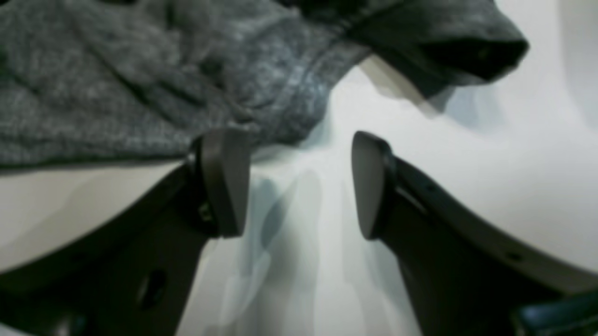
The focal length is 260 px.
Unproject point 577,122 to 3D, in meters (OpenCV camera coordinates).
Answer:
(0.177, -0.029, 0.160)

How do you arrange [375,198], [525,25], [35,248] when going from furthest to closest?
[525,25], [35,248], [375,198]

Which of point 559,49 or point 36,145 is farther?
point 559,49

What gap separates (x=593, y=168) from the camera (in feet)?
0.523

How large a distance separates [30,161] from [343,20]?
17.4 centimetres

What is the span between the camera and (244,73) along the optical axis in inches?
5.12

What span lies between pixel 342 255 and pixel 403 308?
0.043 m

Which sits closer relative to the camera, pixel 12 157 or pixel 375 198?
pixel 375 198

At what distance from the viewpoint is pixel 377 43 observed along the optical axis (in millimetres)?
147

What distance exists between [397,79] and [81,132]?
16.6cm

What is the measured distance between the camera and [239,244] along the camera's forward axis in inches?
5.08

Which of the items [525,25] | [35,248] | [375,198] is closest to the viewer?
[375,198]

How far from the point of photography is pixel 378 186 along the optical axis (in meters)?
0.084

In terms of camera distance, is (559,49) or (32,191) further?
(559,49)

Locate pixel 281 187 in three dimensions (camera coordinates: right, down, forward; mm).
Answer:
(-10, 10, 133)

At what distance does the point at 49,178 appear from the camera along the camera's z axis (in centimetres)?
12.3

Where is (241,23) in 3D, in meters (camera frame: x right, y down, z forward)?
(-0.030, -0.075, 0.132)

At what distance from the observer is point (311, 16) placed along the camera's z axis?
144 mm

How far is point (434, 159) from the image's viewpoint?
0.145 m

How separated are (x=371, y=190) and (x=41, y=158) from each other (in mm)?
152

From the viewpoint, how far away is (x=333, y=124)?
0.140m

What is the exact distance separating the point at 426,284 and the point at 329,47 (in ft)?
0.410

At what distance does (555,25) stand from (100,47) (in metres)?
0.270
